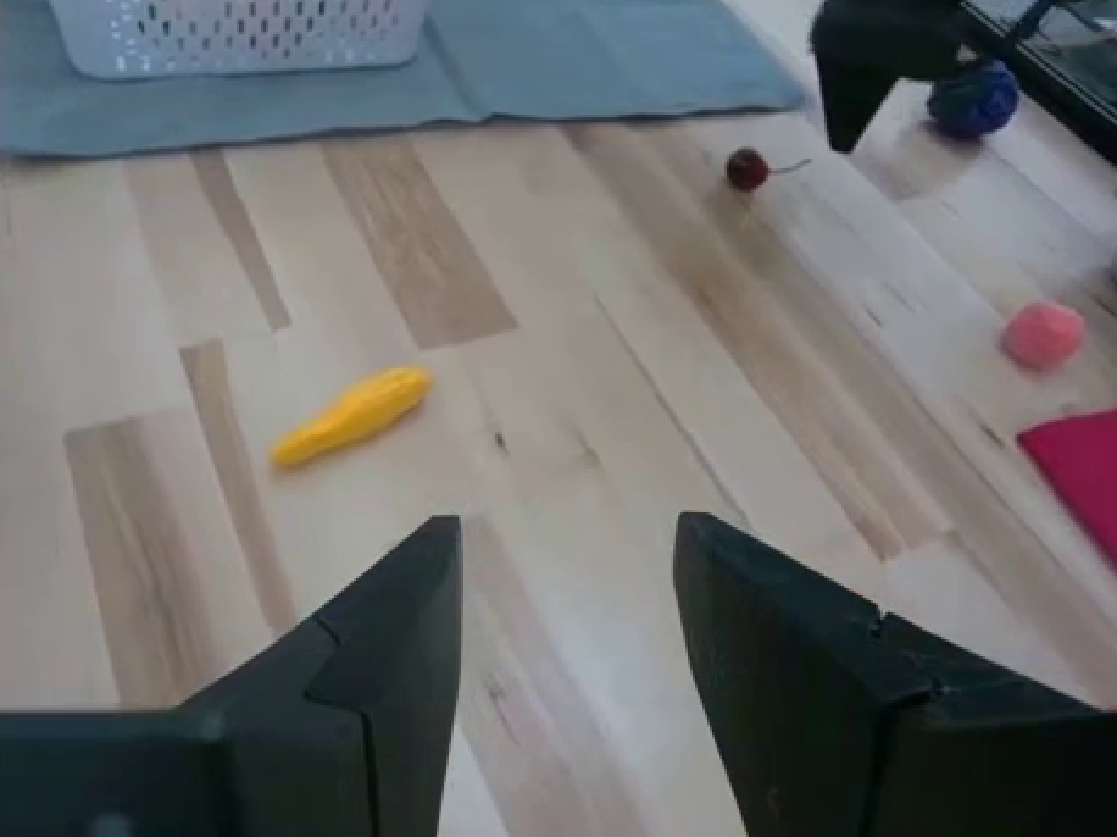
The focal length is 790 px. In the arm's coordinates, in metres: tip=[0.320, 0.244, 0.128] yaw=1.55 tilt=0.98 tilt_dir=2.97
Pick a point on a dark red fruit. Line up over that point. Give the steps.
Dark red fruit: at (745, 167)
Going straight down, the gripper lands at: (422, 754)
Gap right in the image ≈ 0.158 m
Gap up in the image ≈ 0.304 m
Image right, in the arm's axes = (cos(yaw), sin(yaw)) = (cos(1.55), sin(1.55)) = (0.021, 1.000)
Image up, in the arm's axes = (-sin(yaw), cos(yaw)) = (-1.000, 0.021)
Move = gap right × image right + gap up × image up = 0.158 × (0.021, 1.000) + 0.304 × (-1.000, 0.021) = (-0.301, 0.164) m
New position = tip + move = (0.320, 0.244) + (-0.301, 0.164) = (0.019, 0.408) m
Distance to move = √((-0.301)² + 0.164²) = 0.343 m
Lined up already (within 0.02 m)? 0.343 ≥ 0.02, so no
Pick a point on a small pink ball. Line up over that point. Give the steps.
Small pink ball: at (1042, 340)
Going straight down, the gripper lands at: (422, 754)
Gap right in the image ≈ 0.292 m
Gap up in the image ≈ 0.199 m
Image right, in the arm's axes = (cos(yaw), sin(yaw)) = (cos(1.55), sin(1.55)) = (0.021, 1.000)
Image up, in the arm's axes = (-sin(yaw), cos(yaw)) = (-1.000, 0.021)
Move = gap right × image right + gap up × image up = 0.292 × (0.021, 1.000) + 0.199 × (-1.000, 0.021) = (-0.193, 0.296) m
New position = tip + move = (0.320, 0.244) + (-0.193, 0.296) = (0.127, 0.540) m
Distance to move = √((-0.193)² + 0.296²) = 0.353 m
Lined up already (within 0.02 m)? 0.353 ≥ 0.02, so no
